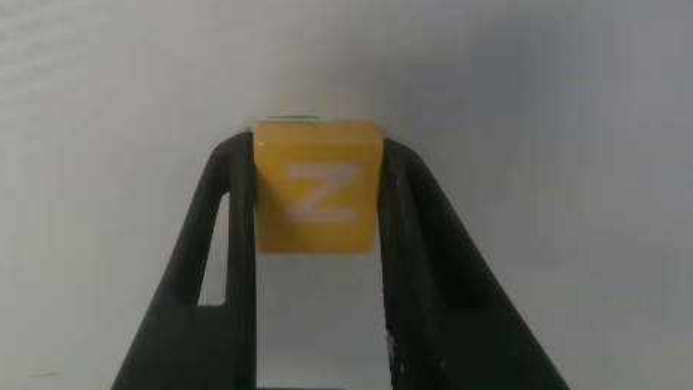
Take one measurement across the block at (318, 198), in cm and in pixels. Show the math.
Physical span ≈ 3.2 cm
Edge pixels: (318, 121), (318, 253)
Span in the image = 253 − 121 = 132 px
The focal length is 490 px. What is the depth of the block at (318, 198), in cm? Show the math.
Depth = focal length × physical span ÷ span in the image = 490 × 3.2 ÷ 132 = 11.9 cm
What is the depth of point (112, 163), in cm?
12.1
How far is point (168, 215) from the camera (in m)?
0.128
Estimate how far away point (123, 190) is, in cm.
12.4
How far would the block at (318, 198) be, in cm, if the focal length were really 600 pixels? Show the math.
Depth = focal length × physical span ÷ span in the image = 600 × 3.2 ÷ 132 = 14.5 cm
